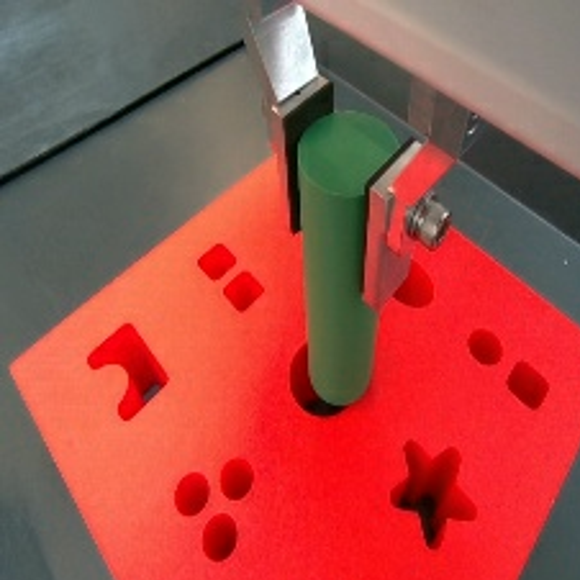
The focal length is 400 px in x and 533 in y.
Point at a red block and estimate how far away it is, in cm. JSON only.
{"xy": [232, 519], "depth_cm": 17.2}
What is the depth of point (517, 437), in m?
0.190
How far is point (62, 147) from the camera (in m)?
0.366
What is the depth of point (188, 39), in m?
0.418
